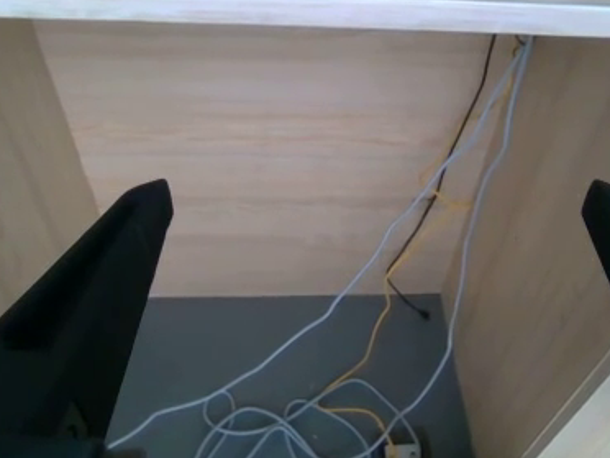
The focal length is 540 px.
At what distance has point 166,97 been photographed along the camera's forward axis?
907 millimetres

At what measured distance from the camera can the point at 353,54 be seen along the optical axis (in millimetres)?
853

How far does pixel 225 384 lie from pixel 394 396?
363 millimetres

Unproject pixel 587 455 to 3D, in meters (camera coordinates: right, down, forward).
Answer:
(0.440, 0.353, 0.806)

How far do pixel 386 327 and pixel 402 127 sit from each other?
50.2 centimetres

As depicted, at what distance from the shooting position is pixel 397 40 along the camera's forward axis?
84.1 centimetres

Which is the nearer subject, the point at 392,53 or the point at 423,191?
the point at 392,53

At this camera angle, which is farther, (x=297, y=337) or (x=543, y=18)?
(x=297, y=337)

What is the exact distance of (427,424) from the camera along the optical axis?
1115 mm

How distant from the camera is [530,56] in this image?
79.5 cm

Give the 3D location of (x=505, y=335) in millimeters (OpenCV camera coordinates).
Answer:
(352, 188, 918)

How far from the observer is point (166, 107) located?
92.0 cm

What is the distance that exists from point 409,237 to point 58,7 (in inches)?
37.66

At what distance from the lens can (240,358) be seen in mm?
1201

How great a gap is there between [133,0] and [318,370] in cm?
100.7

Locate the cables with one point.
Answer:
(361,406)

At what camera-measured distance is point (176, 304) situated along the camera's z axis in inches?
50.50
